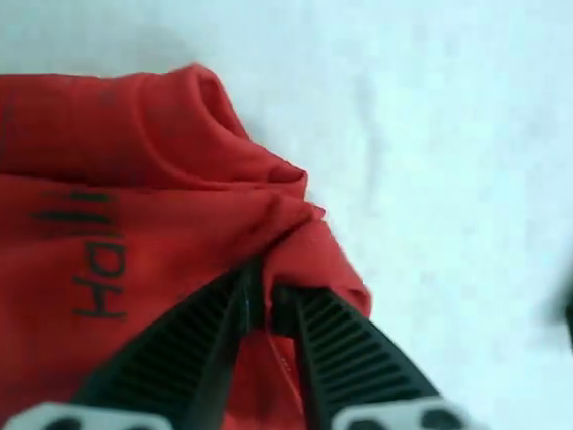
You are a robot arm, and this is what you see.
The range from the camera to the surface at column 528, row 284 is 17.7 centimeters.
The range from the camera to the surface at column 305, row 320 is 11.0 centimeters.
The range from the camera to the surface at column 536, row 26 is 13.8 centimeters.
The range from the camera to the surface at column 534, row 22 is 13.7 centimeters.
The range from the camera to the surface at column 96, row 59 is 14.8 centimeters.
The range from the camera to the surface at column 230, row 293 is 12.1 centimeters.
